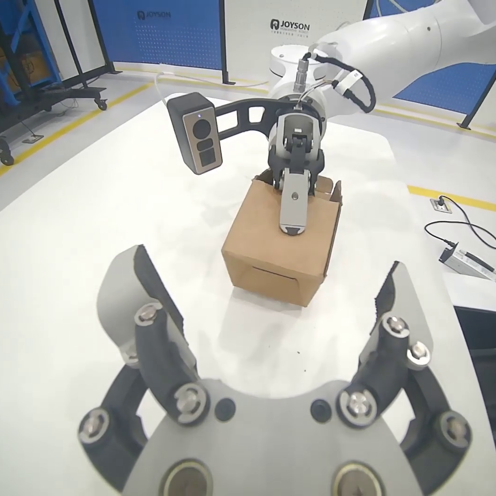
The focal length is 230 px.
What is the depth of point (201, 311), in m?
0.22
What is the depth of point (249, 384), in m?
0.18
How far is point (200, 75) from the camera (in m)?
2.63
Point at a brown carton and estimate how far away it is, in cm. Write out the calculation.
Location: (268, 262)
Endpoints: (233, 221), (332, 246)
Size in the image = sqrt((332 - 233)^2 + (246 - 221)^2) = 102 px
Real size: about 8.2 cm
Depth = focal length * real size / size in the image = 230 * 8.2 / 102 = 18.5 cm
